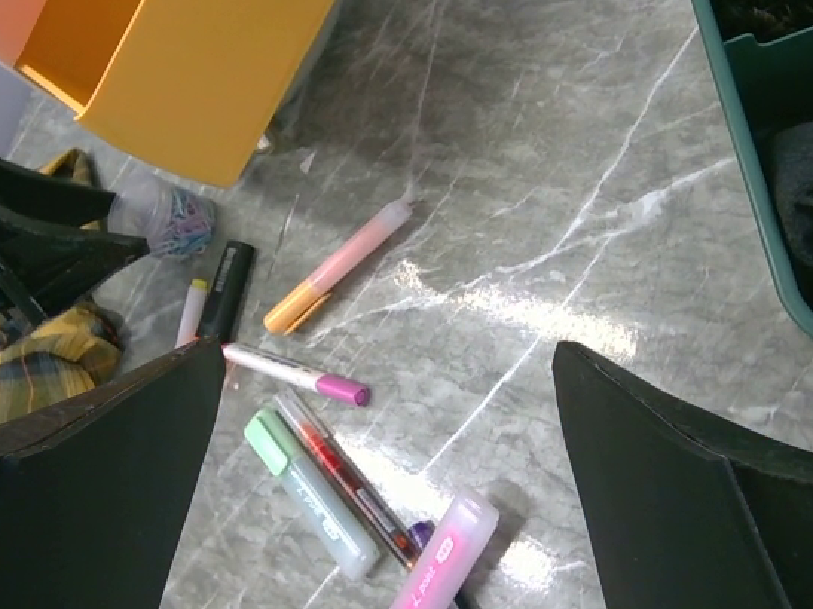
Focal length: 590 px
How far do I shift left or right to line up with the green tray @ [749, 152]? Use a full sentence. Laterally, the green tray @ [749, 152] lies away from the gripper tips by 11.4 centimetres to the right.
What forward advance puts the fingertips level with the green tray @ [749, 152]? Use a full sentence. Along where the gripper points, the separation between its tips and the green tray @ [749, 152] is 6.9 centimetres.
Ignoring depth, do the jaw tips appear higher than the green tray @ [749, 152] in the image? No.
